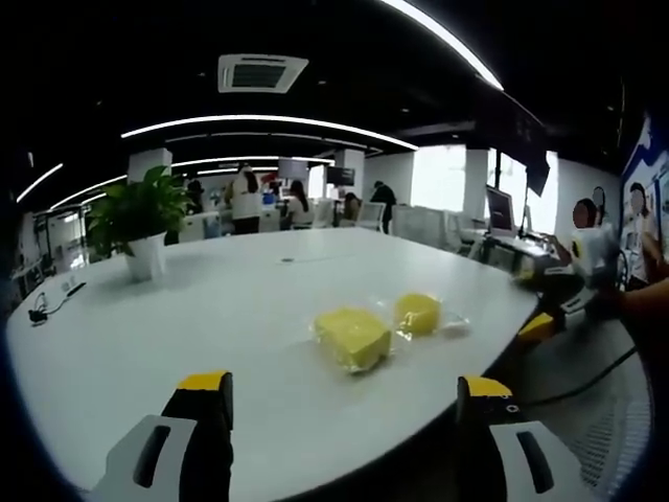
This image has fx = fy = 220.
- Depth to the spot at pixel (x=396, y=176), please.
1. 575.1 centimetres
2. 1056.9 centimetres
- 1.
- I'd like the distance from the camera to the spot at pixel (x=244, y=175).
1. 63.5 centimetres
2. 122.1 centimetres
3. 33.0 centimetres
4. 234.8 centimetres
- 4.
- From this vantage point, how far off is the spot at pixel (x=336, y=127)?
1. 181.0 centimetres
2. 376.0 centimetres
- 2.
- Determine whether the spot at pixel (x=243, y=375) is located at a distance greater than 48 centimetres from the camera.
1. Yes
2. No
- 2.
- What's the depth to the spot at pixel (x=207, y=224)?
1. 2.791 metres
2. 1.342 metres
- 1.
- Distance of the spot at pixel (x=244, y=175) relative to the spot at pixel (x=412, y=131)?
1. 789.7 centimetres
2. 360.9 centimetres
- 2.
